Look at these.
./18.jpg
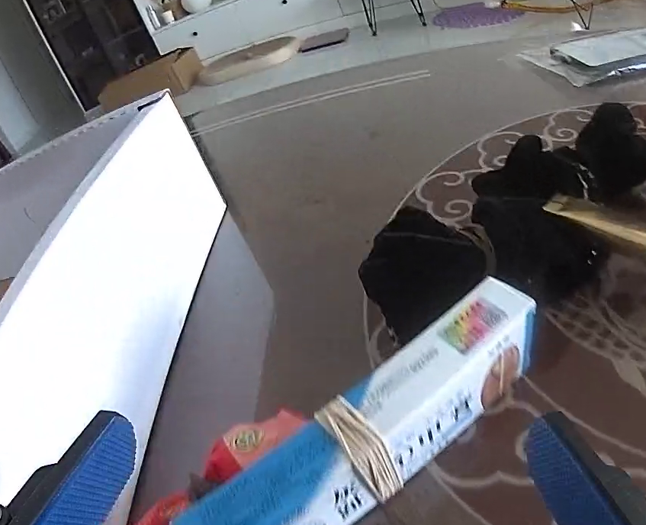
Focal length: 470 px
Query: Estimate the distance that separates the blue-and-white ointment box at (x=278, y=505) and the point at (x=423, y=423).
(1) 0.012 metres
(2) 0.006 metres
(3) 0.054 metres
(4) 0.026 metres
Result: (3)
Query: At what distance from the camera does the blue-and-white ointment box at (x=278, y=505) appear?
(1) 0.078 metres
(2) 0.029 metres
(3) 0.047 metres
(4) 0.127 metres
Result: (4)
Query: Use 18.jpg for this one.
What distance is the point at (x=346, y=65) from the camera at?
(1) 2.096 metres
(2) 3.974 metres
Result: (1)
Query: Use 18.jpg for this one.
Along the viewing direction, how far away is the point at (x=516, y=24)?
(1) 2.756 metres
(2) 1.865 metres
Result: (2)
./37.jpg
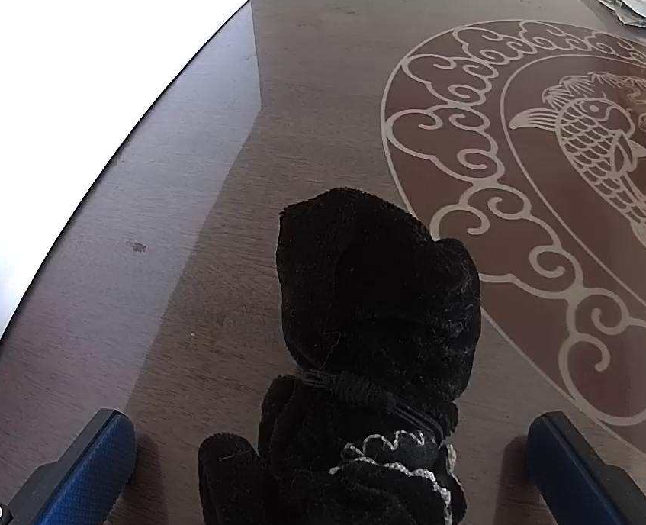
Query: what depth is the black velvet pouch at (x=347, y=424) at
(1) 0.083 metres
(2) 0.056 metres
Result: (1)
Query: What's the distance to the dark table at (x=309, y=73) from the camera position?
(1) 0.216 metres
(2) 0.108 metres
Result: (1)
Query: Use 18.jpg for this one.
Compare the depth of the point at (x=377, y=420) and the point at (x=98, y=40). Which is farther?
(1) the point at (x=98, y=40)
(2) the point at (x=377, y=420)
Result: (1)
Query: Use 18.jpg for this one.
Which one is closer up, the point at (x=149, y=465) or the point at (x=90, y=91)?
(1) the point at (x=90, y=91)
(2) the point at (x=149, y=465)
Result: (2)
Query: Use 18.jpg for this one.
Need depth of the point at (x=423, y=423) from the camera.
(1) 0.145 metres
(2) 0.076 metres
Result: (1)
